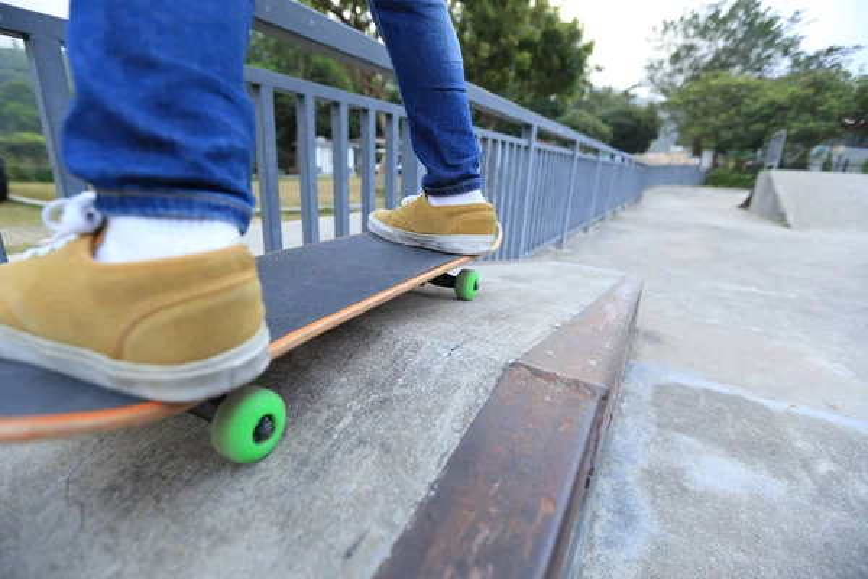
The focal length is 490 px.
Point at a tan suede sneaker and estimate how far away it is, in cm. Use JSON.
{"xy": [439, 226], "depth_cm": 77.6}
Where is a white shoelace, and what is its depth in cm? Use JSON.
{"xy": [67, 222], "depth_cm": 37.3}
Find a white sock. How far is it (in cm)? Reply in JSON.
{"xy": [162, 238], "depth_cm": 37.3}
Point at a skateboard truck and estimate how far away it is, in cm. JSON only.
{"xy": [459, 282], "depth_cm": 84.6}
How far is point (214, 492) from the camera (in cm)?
42.4
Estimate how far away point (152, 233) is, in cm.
37.2
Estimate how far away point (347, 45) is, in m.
0.883
